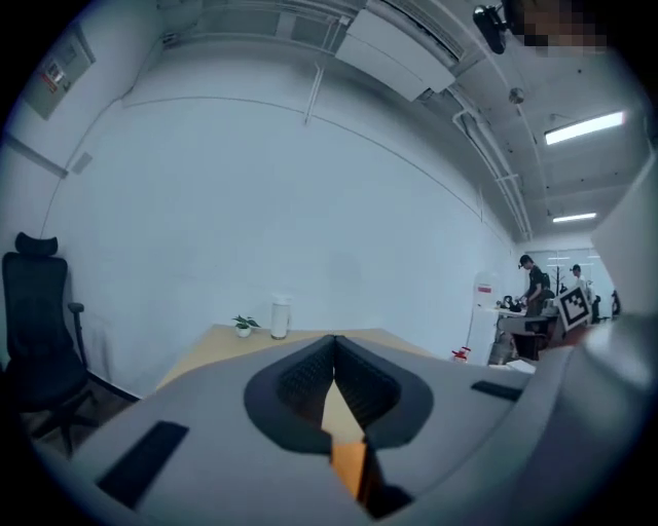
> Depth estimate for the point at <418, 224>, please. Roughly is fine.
Approximately 1160 mm.
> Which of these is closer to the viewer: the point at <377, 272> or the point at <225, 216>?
The point at <225, 216>.
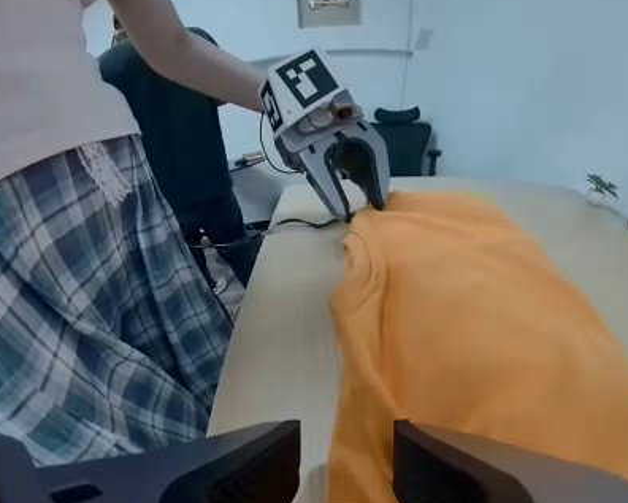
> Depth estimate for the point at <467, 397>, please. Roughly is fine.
Approximately 93 mm.
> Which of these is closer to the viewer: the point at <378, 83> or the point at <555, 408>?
The point at <555, 408>.
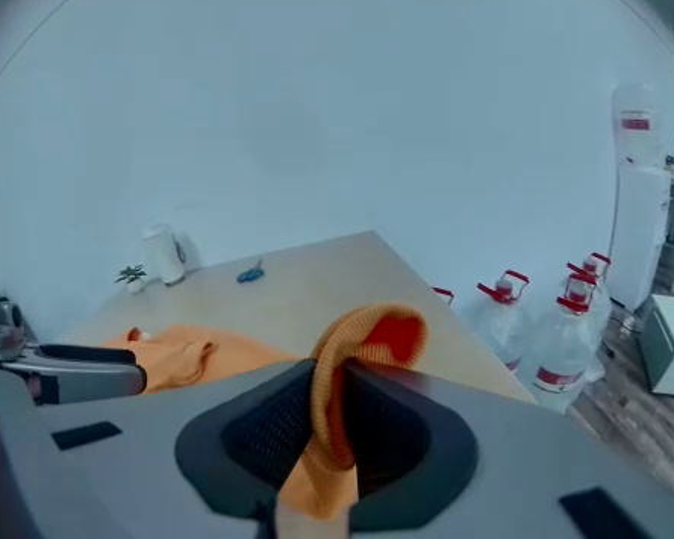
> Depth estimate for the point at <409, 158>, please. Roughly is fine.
Approximately 665 mm.
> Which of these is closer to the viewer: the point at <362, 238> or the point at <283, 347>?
The point at <283, 347>.
